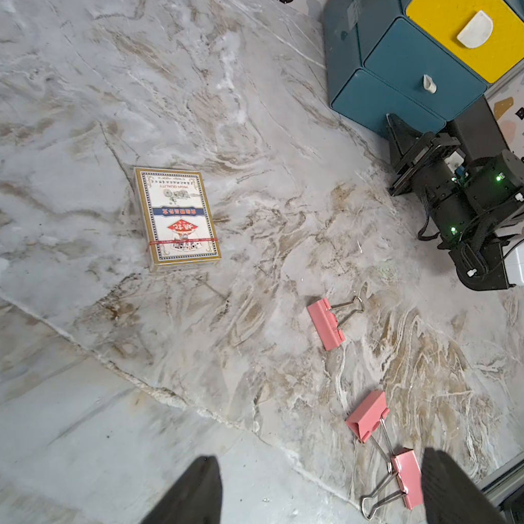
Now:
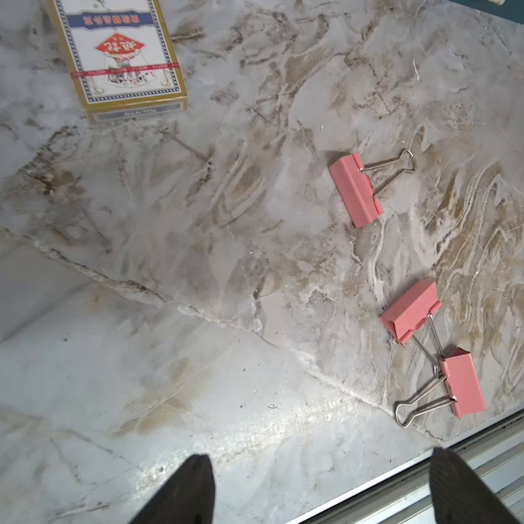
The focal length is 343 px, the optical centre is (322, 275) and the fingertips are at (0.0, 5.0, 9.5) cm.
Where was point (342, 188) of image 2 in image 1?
[317, 321]
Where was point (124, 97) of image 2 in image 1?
[182, 257]
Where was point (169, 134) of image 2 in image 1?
[202, 280]
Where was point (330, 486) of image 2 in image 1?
out of view
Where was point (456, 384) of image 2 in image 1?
[406, 478]
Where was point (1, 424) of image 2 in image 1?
[41, 517]
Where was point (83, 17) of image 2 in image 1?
[162, 209]
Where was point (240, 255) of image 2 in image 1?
[245, 369]
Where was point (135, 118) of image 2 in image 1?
[181, 269]
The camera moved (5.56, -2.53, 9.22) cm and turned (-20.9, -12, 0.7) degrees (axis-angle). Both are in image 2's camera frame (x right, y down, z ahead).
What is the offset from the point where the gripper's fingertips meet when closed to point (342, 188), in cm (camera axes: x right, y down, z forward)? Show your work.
Match in image 1: (317, 321)
Lens distortion: small
With the camera's turn undone = (317, 321) rotated by (20.9, 12, -0.7) degrees = (391, 193)
Parallax in x = 391 - 342 = 49 px
Pixels from centre = 391 - 322 = 69 px
Depth = (focal length · move right - pixels from centre · move ahead) / parallax = (343 · 5.56 - 69 · 9.22) / 49 = (1907.08 - 636.18) / 49 = 1270.9 / 49 = 25.9 cm
Right of the camera ≈ 1.5 cm
Down from the camera ≈ -6.1 cm
From the fingertips = (right, down, depth) - fingertips = (1.5, -6.1, 25.9) - (0.0, 5.0, 9.5) = (1.5, -11.1, 16.4) cm
Between the fingers? no
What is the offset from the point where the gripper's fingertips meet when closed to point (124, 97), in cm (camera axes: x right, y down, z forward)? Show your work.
Match in image 1: (182, 257)
Lens distortion: small
With the camera's turn undone = (182, 257) rotated by (20.9, 12, -0.7) degrees = (252, 130)
Parallax in x = 252 - 124 = 128 px
Pixels from centre = 252 - 322 = -70 px
Depth = (focal length · move right - pixels from centre · move ahead) / parallax = (343 · 5.56 - (-70) · 9.22) / 128 = (1907.08 - (-645.4)) / 128 = 2552.48 / 128 = 19.9 cm
Right of the camera ≈ -11.5 cm
Down from the camera ≈ -9.7 cm
From the fingertips = (right, down, depth) - fingertips = (-11.5, -9.7, 19.9) - (0.0, 5.0, 9.5) = (-11.5, -14.7, 10.4) cm
Between the fingers? no
